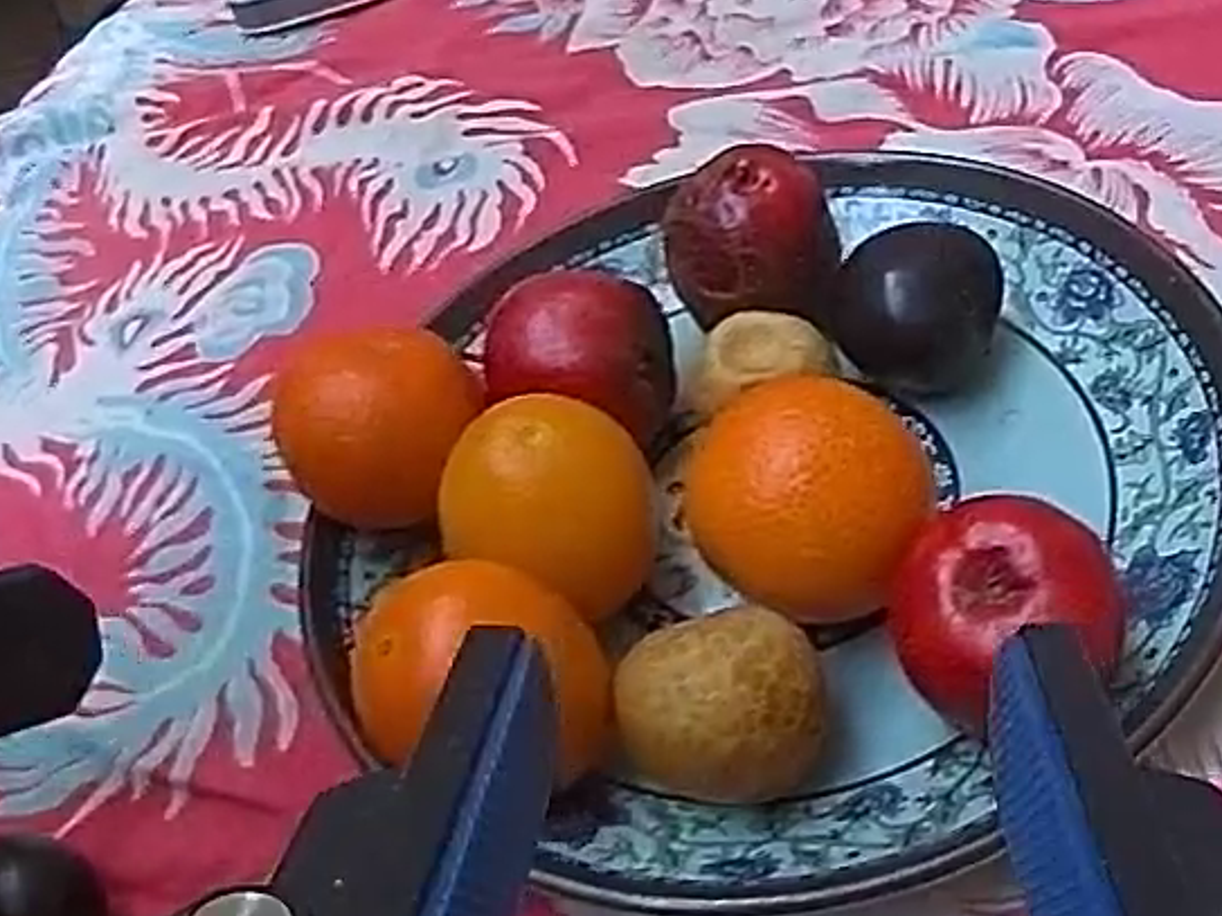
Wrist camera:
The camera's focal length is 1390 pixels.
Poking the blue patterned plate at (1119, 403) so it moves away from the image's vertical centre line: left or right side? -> left
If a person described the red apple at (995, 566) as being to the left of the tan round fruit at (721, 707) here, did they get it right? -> no
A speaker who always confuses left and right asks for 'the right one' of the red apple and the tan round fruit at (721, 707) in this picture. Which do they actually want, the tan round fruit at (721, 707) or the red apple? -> the tan round fruit
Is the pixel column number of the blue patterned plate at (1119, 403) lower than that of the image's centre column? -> no
